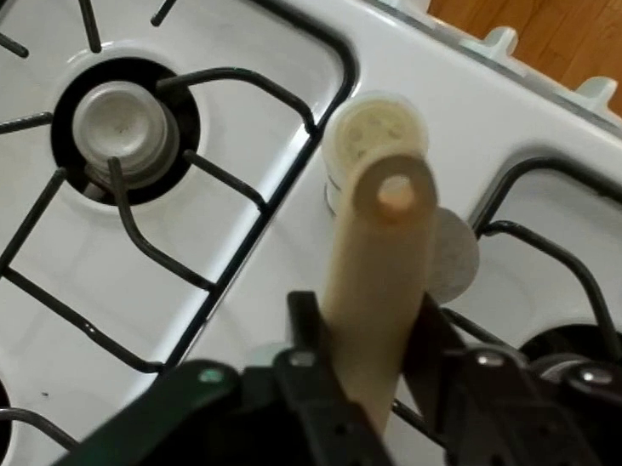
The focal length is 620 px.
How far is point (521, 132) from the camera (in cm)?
36.4
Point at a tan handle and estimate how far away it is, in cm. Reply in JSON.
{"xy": [383, 248], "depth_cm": 13.2}
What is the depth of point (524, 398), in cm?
10.9
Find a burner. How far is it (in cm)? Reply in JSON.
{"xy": [122, 122], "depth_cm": 39.8}
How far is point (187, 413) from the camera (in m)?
0.108
